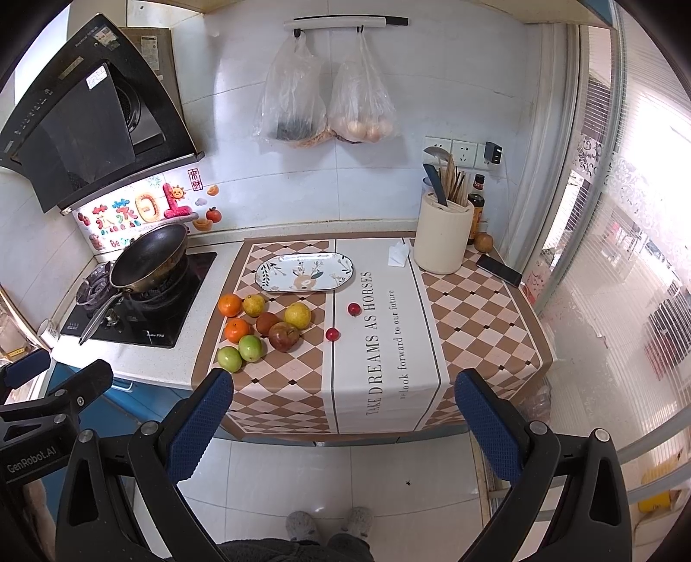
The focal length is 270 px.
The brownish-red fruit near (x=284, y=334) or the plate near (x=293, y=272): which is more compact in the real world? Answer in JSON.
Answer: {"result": "brownish-red fruit"}
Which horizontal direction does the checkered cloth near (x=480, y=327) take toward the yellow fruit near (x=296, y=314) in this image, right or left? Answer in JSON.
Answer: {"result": "left"}
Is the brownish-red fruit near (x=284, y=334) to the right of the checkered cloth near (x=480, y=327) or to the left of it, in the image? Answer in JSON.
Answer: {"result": "left"}
